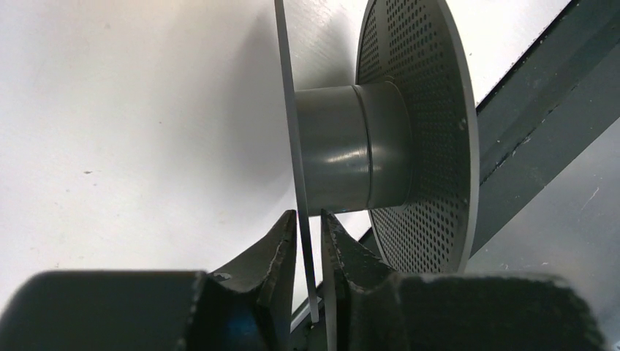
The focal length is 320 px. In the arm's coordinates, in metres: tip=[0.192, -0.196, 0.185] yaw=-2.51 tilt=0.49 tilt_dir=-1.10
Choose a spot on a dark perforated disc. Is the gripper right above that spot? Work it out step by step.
Dark perforated disc: at (409, 42)
Going straight down, the gripper lands at: (308, 201)
Error right in the picture ≈ 0.050 m
Error up in the picture ≈ 0.076 m
Picture right, in the arm's axes = (cos(yaw), sin(yaw)) = (cos(-2.51), sin(-2.51)) = (-0.807, -0.590)
Picture up, in the arm's axes = (-sin(yaw), cos(yaw)) = (0.590, -0.807)
Move = error right × picture right + error up × picture up = 0.050 × (-0.807, -0.590) + 0.076 × (0.590, -0.807) = (0.004, -0.091) m
New position = tip + move = (0.192, -0.196) + (0.004, -0.091) = (0.196, -0.287) m
Length of the move = √(0.004² + (-0.091)²) = 0.091 m
Lined up (within 0.02 m)? 0.091 ≥ 0.02, so no
